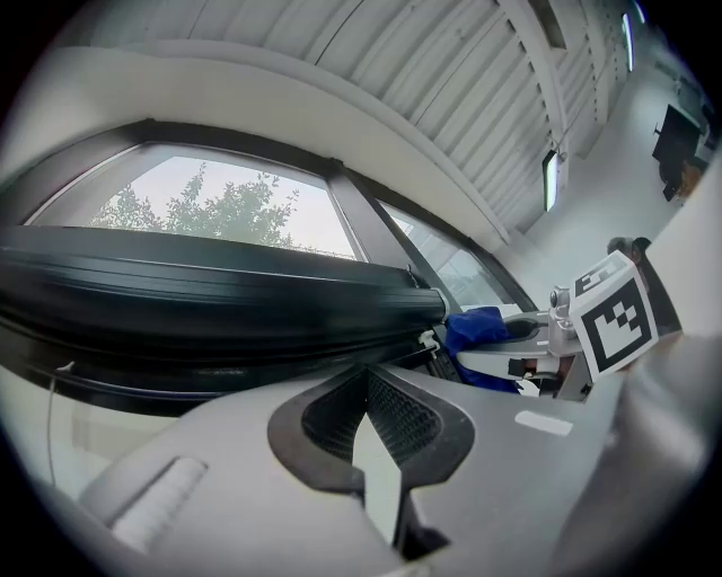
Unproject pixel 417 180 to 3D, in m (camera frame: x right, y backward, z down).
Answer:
(0.353, -0.987, -0.680)

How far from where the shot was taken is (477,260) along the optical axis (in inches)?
63.63

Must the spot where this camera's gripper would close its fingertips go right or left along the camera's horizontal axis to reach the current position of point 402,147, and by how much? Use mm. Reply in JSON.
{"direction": "right", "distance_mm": 204}

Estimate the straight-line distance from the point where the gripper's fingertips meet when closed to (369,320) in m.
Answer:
0.042

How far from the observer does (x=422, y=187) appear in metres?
1.036

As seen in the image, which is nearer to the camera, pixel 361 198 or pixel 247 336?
pixel 247 336

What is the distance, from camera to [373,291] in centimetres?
15.6

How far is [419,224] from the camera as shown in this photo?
45.31 inches

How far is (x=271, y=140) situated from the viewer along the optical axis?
56.5 centimetres

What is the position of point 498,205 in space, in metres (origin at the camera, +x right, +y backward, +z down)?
(1.733, -1.755, -1.026)

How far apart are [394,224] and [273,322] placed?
0.364m

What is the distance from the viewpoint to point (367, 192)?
19.88 inches

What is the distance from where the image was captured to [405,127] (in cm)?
73.3

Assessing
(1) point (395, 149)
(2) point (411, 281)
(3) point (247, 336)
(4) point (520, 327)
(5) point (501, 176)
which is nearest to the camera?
(3) point (247, 336)

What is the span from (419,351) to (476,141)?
179.4 cm

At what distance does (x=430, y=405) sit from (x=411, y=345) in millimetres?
127

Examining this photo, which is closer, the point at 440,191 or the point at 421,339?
the point at 421,339

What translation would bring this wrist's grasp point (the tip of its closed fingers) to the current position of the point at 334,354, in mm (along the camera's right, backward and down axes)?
(-33, -30, 7)

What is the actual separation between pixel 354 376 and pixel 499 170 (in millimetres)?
2281

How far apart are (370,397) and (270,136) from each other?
37.53 inches

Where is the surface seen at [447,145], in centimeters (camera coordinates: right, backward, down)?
(65.7, -104.5, -109.8)

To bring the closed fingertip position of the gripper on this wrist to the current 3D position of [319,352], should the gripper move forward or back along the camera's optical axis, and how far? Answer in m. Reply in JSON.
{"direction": "forward", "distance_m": 0.026}

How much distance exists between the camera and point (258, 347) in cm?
11.1

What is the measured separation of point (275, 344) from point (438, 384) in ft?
0.365

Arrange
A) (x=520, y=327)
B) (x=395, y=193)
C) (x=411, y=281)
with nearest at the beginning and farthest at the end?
1. (x=520, y=327)
2. (x=411, y=281)
3. (x=395, y=193)

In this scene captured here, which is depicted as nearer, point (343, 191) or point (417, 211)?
point (343, 191)

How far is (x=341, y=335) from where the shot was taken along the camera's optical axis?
0.450 feet
